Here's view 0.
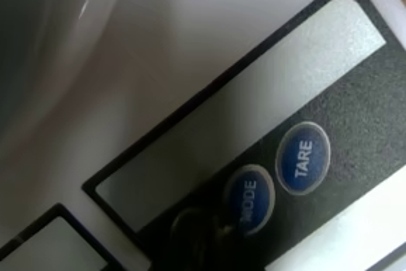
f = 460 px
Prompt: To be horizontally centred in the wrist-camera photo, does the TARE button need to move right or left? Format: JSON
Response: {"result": "left"}

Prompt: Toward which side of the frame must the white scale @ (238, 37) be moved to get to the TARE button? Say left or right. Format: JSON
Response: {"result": "right"}

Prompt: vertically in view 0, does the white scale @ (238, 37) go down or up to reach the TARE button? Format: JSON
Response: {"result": "down"}

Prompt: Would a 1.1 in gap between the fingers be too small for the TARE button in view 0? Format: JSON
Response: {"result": false}

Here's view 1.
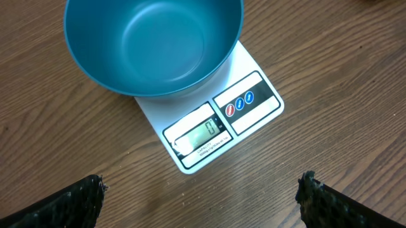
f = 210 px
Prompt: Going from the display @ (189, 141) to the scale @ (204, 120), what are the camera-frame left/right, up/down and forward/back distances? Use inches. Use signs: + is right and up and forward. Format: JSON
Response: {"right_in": 0.7, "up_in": 1.0, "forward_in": 0.1}

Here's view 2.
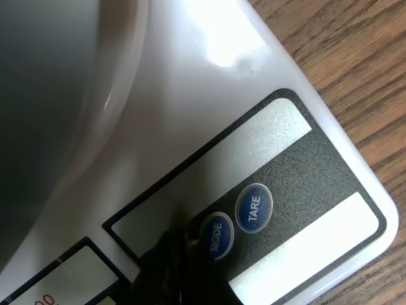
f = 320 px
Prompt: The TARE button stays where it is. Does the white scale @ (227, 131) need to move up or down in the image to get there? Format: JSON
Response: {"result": "down"}

